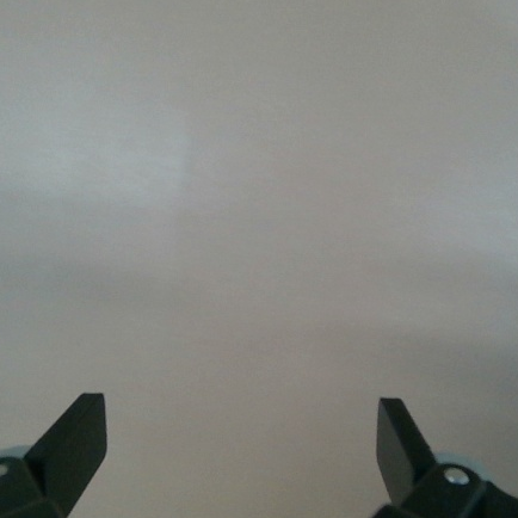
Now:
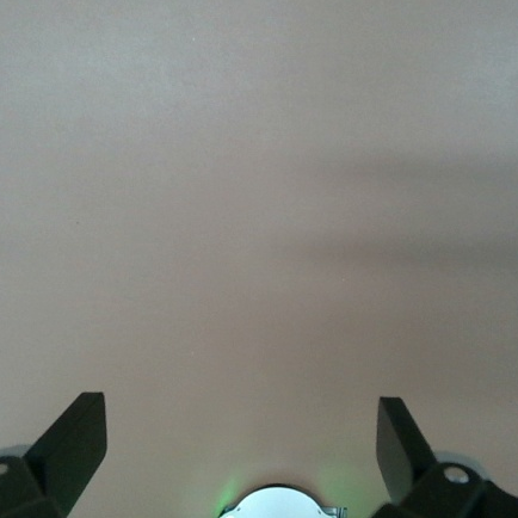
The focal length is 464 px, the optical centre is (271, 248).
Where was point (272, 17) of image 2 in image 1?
[62, 146]
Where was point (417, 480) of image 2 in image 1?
on the gripper
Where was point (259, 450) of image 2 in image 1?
out of view
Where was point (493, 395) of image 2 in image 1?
out of view
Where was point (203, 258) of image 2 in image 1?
out of view
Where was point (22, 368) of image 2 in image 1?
out of view
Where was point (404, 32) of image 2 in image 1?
[197, 180]
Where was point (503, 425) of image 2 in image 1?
out of view
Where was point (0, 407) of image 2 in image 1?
out of view
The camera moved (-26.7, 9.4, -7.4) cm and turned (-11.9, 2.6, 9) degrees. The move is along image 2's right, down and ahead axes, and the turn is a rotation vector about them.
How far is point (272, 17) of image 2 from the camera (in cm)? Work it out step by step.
In image 1: (62, 146)
Lens distortion: small
With the camera's turn undone = (62, 146) rotated by (11.9, -2.6, -9) degrees = (-1, 75)
Shift in x = -1 − 272 = -273 px
Pixels from centre = -1 − 271 = -272 px
Depth = (focal length × move right − pixels from centre × move ahead) / shift = (464 × (-26.7) − (-272) × (-7.4)) / (-273) = (-12388.8 − 2012.8) / (-273) = -14401.6 / (-273) = 52.8 cm
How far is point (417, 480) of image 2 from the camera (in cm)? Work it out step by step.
In image 1: it moves with the camera, so can't triangulate
Depth by eye ≈ 11.1 cm
